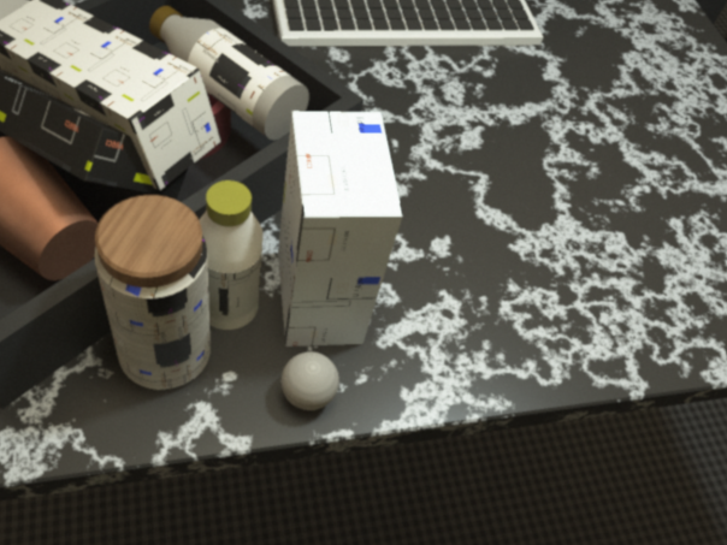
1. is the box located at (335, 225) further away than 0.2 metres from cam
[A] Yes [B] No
A
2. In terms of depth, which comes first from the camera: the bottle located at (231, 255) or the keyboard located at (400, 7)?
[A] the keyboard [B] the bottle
B
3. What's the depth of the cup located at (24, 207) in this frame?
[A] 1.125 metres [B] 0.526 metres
B
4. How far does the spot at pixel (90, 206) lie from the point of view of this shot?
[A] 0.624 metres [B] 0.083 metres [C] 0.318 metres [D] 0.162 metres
A
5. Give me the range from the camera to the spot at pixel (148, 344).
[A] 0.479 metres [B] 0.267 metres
A
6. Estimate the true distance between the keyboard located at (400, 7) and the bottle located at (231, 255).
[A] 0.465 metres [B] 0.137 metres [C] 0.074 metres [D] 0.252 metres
A
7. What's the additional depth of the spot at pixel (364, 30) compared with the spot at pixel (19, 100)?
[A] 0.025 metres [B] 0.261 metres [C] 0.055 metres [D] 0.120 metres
B
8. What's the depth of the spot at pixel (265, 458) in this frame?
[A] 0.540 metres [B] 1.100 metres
A
